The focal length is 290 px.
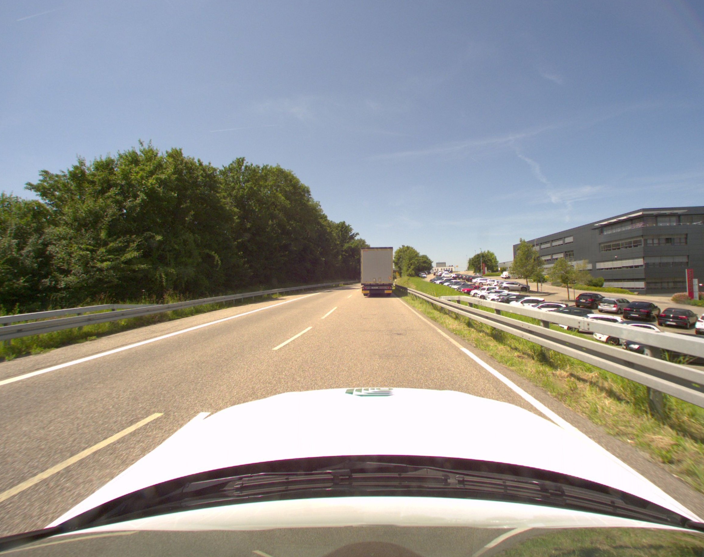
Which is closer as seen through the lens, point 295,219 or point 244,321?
point 244,321

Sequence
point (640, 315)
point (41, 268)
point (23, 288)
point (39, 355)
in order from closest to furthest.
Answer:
1. point (39, 355)
2. point (23, 288)
3. point (41, 268)
4. point (640, 315)

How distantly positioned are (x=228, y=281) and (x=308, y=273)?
26115 millimetres

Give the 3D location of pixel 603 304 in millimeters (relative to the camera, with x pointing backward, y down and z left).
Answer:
(-29373, 2684, -26168)

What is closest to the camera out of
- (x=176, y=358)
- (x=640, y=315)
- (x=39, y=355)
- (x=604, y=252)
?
(x=176, y=358)

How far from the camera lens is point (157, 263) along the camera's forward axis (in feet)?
60.9

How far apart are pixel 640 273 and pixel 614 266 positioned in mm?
5479

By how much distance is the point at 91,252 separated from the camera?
51.3 ft

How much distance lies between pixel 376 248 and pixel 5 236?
19.5 metres

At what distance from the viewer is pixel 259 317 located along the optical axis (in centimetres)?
1243

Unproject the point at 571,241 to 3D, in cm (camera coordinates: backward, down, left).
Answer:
(-6653, -855, -5151)

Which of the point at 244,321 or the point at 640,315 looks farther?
the point at 640,315

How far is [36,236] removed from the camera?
14.4m

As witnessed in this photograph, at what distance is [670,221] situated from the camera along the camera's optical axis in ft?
157

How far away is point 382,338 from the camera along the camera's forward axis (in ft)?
24.4

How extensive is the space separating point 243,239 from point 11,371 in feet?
83.5

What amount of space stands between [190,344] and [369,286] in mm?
18422

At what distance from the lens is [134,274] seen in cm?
1567

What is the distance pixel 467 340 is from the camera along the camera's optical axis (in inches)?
279

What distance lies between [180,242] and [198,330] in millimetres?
12880

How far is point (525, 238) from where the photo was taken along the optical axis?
46.1m

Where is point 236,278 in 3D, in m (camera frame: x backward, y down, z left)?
(-27.94, -0.05, 10.81)

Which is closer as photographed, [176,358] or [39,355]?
[176,358]
